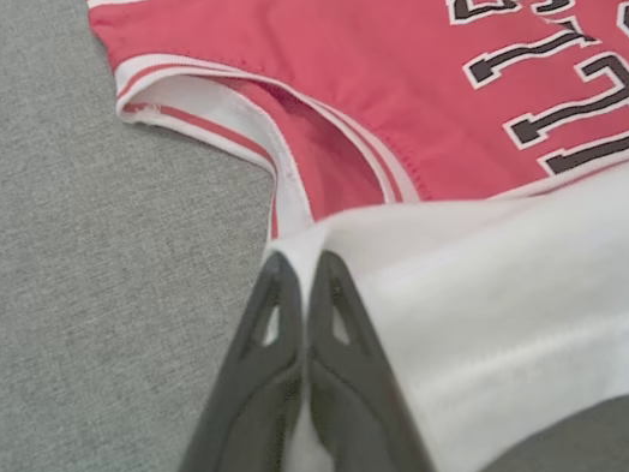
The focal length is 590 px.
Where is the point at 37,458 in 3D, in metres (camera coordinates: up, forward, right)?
(-0.060, 0.156, -0.075)

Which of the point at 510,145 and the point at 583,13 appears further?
the point at 583,13

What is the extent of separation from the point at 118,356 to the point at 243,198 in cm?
6.5

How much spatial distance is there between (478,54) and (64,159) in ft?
0.53

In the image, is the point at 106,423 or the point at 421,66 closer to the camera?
the point at 106,423

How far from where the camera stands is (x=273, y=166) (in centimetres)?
20.5

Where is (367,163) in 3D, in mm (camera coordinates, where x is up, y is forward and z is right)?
(25, 201, 18)

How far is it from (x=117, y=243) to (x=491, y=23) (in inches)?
6.68

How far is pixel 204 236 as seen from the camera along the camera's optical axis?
19.2 centimetres

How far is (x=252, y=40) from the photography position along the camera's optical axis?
227mm

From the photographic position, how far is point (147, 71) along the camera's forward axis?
0.21 m

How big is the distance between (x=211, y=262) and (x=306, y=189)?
0.127 ft

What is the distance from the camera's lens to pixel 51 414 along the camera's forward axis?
0.16 meters

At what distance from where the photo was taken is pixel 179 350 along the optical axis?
0.17m

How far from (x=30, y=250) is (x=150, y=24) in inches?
4.23

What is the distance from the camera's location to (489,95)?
221mm

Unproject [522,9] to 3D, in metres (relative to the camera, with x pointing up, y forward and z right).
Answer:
(0.096, 0.246, 0.087)

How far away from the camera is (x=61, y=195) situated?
0.651 ft

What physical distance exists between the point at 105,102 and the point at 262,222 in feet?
0.27

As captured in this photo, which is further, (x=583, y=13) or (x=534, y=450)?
(x=583, y=13)

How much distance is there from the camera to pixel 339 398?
3.00 inches

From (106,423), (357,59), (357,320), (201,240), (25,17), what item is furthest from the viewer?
(25,17)

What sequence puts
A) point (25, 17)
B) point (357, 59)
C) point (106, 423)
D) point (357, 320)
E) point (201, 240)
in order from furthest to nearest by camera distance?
point (25, 17) → point (357, 59) → point (201, 240) → point (106, 423) → point (357, 320)
